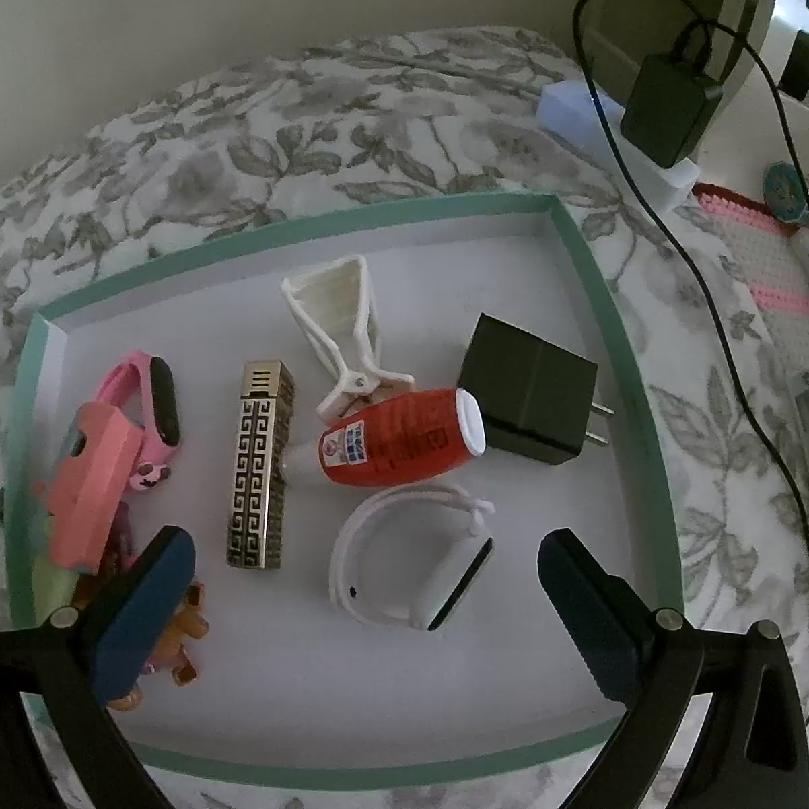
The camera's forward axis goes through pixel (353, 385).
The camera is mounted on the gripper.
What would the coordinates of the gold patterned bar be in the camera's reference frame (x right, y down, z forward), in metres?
(-0.038, 0.039, 0.142)
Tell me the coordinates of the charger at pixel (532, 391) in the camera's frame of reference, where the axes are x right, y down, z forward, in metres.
(0.060, -0.006, 0.137)
